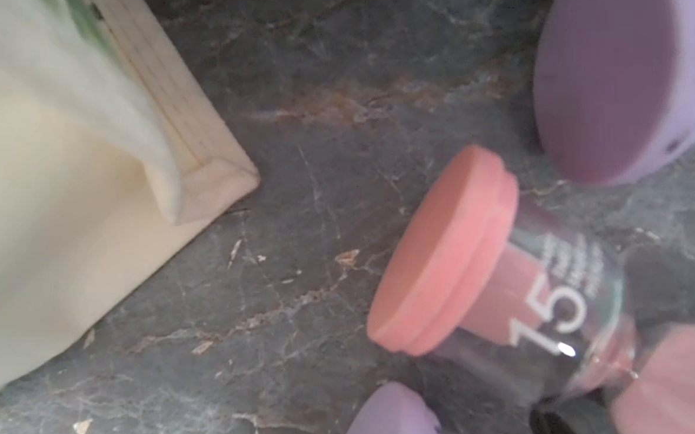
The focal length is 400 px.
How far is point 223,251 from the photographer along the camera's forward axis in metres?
0.09

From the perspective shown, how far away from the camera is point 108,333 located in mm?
80

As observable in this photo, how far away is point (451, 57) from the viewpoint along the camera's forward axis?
0.369 ft

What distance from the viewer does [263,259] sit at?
9.3cm

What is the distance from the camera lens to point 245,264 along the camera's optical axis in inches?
3.62

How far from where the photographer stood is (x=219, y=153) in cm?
8.9

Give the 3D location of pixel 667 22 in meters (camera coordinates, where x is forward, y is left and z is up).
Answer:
(0.080, -0.053, 0.030)

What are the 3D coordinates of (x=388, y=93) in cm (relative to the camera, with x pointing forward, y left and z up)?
(10.8, -0.9, 2.9)

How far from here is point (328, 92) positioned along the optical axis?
0.336 feet

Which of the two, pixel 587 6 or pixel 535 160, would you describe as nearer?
pixel 587 6

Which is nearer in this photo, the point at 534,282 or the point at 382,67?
the point at 534,282

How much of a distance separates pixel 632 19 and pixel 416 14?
4.5 centimetres

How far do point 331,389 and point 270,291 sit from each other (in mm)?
28

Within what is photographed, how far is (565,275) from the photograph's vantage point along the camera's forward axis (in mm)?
80

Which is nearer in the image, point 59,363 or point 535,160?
point 59,363

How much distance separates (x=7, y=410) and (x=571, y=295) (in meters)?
0.12

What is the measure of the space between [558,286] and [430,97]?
55 mm

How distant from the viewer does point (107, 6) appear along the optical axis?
83 mm

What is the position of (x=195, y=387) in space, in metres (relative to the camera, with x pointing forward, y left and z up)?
(0.086, 0.036, -0.038)

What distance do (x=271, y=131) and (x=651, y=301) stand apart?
0.10m

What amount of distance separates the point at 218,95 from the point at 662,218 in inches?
4.34
